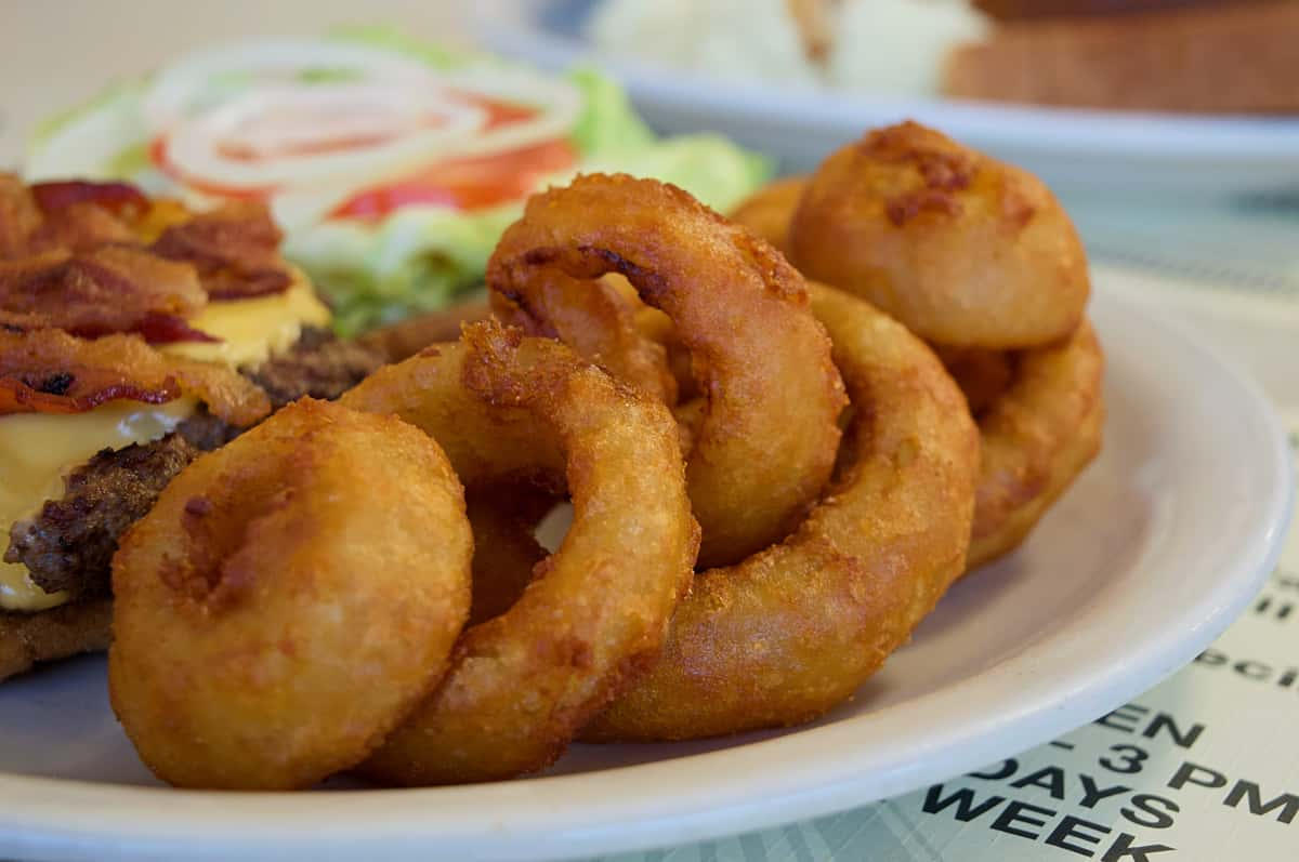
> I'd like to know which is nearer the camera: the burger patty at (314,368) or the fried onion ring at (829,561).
The fried onion ring
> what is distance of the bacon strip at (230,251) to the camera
390 mm
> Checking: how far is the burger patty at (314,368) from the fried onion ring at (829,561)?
118 mm
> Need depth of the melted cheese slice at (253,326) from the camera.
377 mm
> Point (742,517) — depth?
327 mm
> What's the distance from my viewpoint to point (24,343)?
339 mm
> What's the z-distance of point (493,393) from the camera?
310 mm
